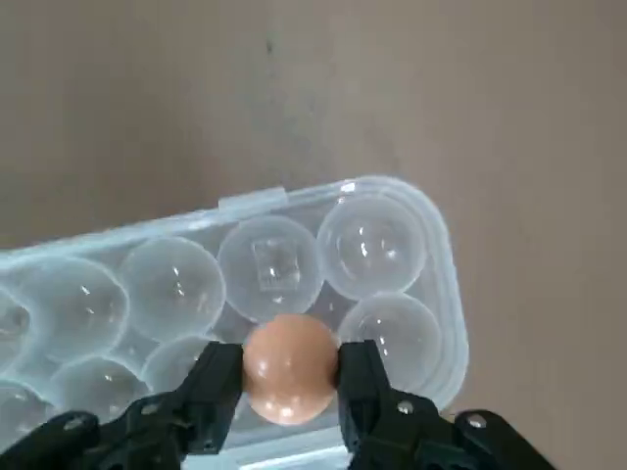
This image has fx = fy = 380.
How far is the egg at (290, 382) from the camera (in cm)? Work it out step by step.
Actual size ≈ 3.6 cm
Opposite edges: (290, 314), (290, 424)
Size in pixels = 424 - 314 = 110 px
Depth = focal length · actual size / size in pixels = 380 · 3.6 / 110 = 12.4 cm
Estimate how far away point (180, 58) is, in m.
0.20
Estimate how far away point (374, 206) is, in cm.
17.6
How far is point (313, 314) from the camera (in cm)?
18.1
